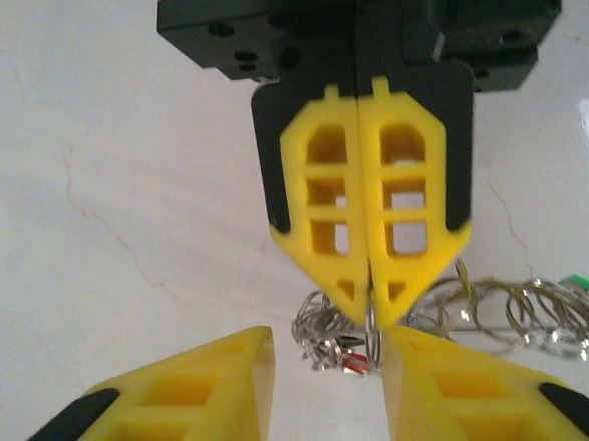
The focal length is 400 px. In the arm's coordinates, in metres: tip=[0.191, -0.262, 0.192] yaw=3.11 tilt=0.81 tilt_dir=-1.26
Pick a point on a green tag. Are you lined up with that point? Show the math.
Green tag: at (587, 286)
Where the gripper would land if it went straight down: (422, 331)
Gap right in the picture ≈ 0.096 m
Gap up in the picture ≈ 0.024 m
Picture right, in the arm's axes = (cos(yaw), sin(yaw)) = (cos(3.11), sin(3.11)) = (-1.000, 0.032)
Picture up, in the arm's axes = (-sin(yaw), cos(yaw)) = (-0.032, -1.000)
Move = gap right × picture right + gap up × picture up = 0.096 × (-1.000, 0.032) + 0.024 × (-0.032, -1.000) = (-0.097, -0.021) m
Goal = tip + move = (0.191, -0.262) + (-0.097, -0.021) = (0.094, -0.283) m
Length of the move = √((-0.097)² + (-0.021)²) = 0.099 m
Lined up (within 0.02 m)? 0.099 ≥ 0.02, so no
